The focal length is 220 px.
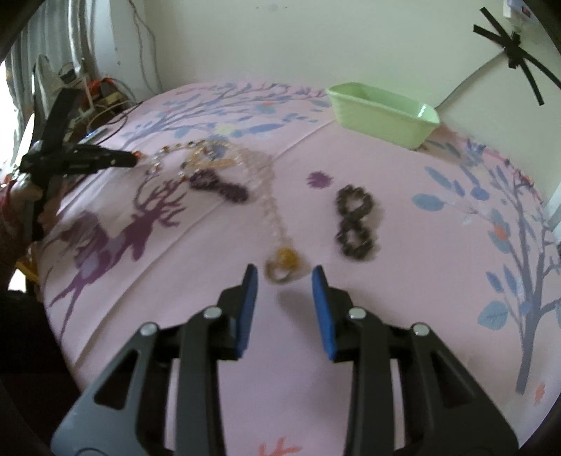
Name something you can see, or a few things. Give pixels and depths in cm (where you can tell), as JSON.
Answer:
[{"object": "figure eight", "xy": [355, 221], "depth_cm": 16.7}, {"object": "pale chain", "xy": [270, 203]}, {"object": "green tray", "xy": [382, 112], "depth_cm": 23.9}]

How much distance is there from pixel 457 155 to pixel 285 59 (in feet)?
1.375

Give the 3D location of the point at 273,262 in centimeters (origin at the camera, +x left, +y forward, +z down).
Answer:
(0.8, 15.0, 2.9)

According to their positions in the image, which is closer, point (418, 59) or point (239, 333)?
point (239, 333)

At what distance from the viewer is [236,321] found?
7.3cm

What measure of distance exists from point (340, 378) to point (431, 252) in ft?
0.397

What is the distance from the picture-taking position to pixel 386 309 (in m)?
0.122

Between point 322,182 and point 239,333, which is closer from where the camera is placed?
point 239,333

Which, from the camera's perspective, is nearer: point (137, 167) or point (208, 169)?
point (208, 169)

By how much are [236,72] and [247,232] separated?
54.5 cm

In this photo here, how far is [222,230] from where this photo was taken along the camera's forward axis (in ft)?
0.556

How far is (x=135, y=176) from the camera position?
0.231 meters

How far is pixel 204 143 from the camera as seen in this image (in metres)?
0.269

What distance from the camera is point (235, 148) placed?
0.835 ft

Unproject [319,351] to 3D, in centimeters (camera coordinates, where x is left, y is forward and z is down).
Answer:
(-2.1, 11.0, 7.6)

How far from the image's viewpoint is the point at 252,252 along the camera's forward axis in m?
0.155

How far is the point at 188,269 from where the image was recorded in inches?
5.79

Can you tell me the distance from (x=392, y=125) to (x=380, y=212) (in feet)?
0.503
